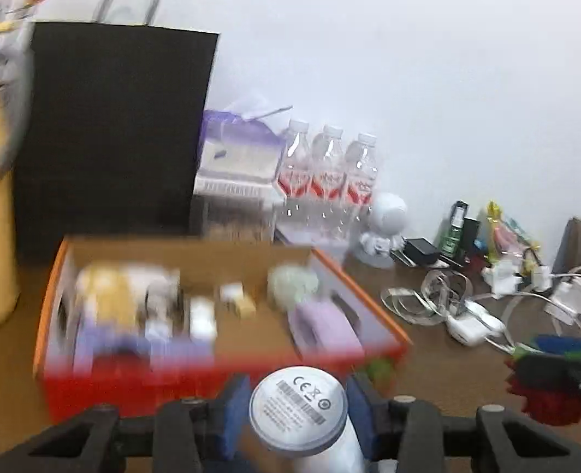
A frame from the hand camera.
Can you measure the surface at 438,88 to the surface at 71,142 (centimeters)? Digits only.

61.8

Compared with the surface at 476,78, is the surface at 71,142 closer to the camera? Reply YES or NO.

YES

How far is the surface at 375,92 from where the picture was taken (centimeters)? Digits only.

66.4

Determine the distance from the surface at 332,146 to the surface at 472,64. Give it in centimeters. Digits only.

34.6

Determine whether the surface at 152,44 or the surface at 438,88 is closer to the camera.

surface at 152,44

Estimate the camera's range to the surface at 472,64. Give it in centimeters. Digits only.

69.8

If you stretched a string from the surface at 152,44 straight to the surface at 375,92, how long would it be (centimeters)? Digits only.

38.4

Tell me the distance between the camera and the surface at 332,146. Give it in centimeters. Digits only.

66.3

